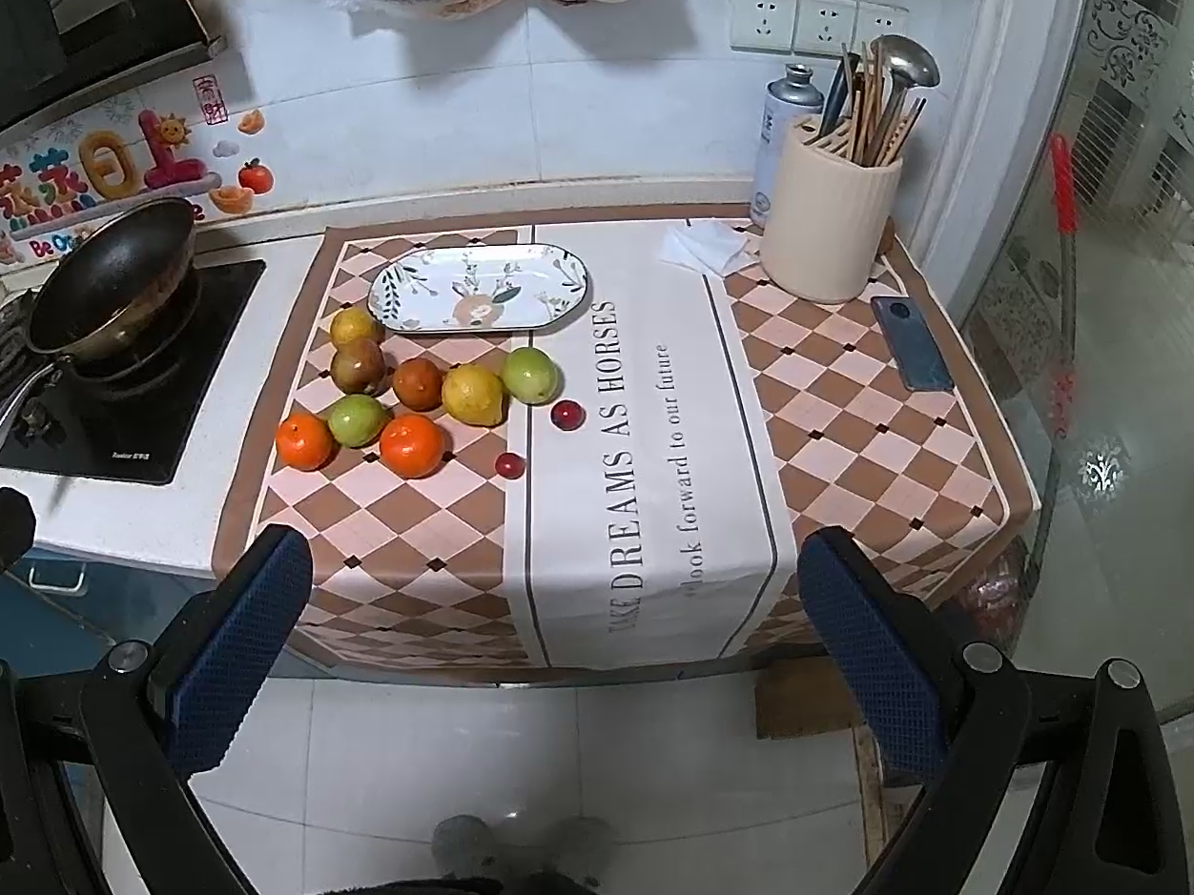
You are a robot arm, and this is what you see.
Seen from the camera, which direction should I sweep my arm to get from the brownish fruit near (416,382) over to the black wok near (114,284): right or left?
Left

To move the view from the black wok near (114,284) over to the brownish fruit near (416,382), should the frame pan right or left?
Right

